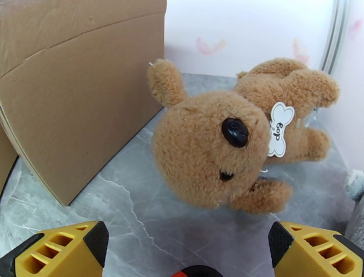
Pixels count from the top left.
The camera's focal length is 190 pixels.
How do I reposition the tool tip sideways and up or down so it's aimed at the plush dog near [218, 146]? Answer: Right: 1.9 cm; up: 1.9 cm
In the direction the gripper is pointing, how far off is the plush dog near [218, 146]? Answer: ~6.0 cm
